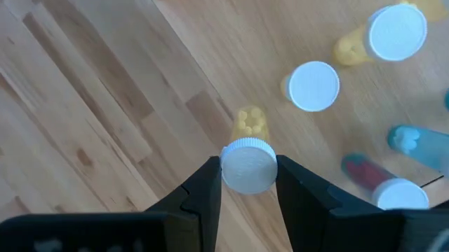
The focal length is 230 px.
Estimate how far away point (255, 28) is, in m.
0.172
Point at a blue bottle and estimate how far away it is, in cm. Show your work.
Location: (419, 143)
Edges: (416, 159), (430, 130)
Apparent size = sqrt((430 - 416)^2 + (159 - 130)^2) = 32 px
Physical size: about 2.1 cm
Distance from the camera = focal length * physical size / apparent size = 230 * 2.1 / 32 = 15.1 cm
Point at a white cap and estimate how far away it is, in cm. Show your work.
Location: (248, 162)
Edges: (249, 138), (249, 193)
Apparent size = 193 - 138 = 55 px
Physical size: about 2.6 cm
Distance from the camera = focal length * physical size / apparent size = 230 * 2.6 / 55 = 10.9 cm
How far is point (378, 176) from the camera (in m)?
0.145
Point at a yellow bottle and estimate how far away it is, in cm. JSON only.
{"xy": [387, 40], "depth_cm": 10.9}
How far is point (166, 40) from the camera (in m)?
0.322
